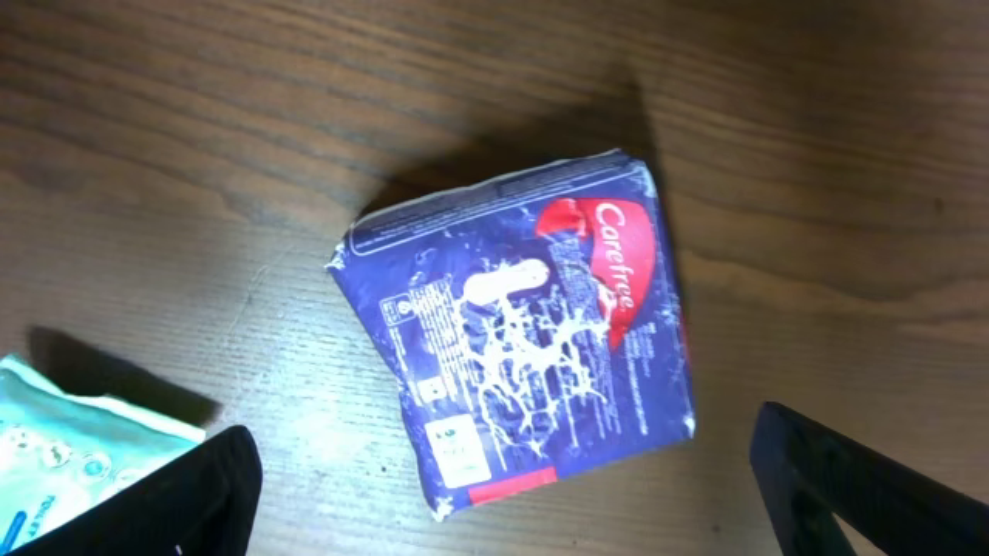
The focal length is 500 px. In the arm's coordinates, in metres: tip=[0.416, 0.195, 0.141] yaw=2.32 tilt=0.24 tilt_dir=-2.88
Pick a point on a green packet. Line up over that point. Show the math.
Green packet: at (84, 445)
Where the gripper would land: (461, 316)
Gap right in the picture ≈ -0.160 m
Gap up in the picture ≈ -0.062 m
Picture right, in the arm's axes = (cos(yaw), sin(yaw)) = (cos(2.32), sin(2.32)) = (-0.681, 0.732)
Picture up, in the arm's axes = (-sin(yaw), cos(yaw)) = (-0.732, -0.681)
Move = gap right · picture right + gap up · picture up = -0.160 · (-0.681, 0.732) + (-0.062) · (-0.732, -0.681) = (0.154, -0.075) m
New position = tip + move = (0.416, 0.195) + (0.154, -0.075) = (0.570, 0.120) m
Distance to move = √(0.154² + (-0.075)²) = 0.171 m
Lined up before moving (within 0.02 m)? 0.171 ≥ 0.02, so no
